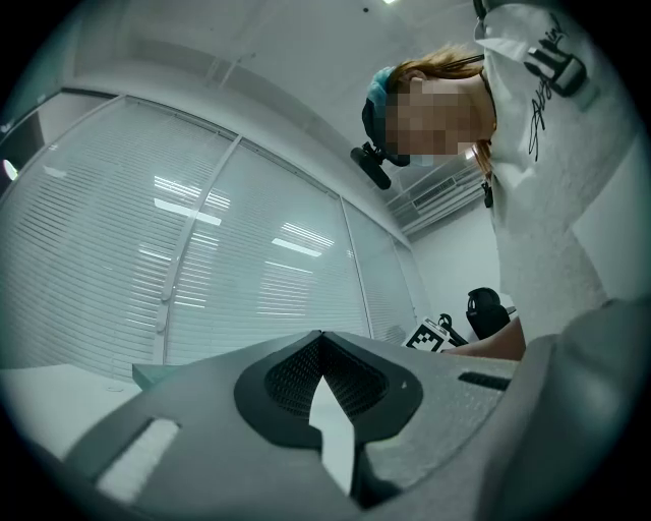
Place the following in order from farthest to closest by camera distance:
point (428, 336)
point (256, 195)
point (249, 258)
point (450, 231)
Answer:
1. point (450, 231)
2. point (256, 195)
3. point (249, 258)
4. point (428, 336)

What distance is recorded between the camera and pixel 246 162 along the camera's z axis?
91.0 centimetres

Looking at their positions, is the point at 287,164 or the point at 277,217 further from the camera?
the point at 287,164

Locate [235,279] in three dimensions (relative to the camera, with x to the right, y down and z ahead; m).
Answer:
(-0.361, 0.101, 0.580)

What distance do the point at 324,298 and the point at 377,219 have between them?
5.681ft

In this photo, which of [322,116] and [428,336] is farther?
[322,116]

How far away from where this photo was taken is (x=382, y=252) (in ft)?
5.799

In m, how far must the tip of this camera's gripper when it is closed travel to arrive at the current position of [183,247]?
0.662

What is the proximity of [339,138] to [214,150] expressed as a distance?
197.0 centimetres

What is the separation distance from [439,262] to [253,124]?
11.841 feet

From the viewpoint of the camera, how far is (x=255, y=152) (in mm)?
1035

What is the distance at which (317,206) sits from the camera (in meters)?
1.263

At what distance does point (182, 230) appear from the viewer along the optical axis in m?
0.490

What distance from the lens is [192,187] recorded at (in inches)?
22.86

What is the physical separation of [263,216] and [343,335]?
85.2 cm

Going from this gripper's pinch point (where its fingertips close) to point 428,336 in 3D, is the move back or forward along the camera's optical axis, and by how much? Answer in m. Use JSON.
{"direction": "forward", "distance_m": 0.110}

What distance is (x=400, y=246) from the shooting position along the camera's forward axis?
8.159 feet

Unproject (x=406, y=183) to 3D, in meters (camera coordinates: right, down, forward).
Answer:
(1.676, -1.435, 2.688)

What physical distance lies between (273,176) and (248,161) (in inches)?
8.25

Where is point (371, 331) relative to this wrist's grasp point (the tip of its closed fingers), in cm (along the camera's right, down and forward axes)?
(33.6, 48.3, 87.3)

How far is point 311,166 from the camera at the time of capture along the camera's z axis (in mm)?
1505

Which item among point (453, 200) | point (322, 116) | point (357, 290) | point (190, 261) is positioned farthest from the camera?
point (453, 200)

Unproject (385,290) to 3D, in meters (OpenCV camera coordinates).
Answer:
(0.593, 0.339, 1.380)

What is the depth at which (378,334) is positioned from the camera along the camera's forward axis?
1.029 meters

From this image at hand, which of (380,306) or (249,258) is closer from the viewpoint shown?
(249,258)

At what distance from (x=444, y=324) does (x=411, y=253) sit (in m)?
1.818

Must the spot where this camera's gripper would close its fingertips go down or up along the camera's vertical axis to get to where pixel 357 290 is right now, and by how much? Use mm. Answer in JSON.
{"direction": "down", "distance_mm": 209}
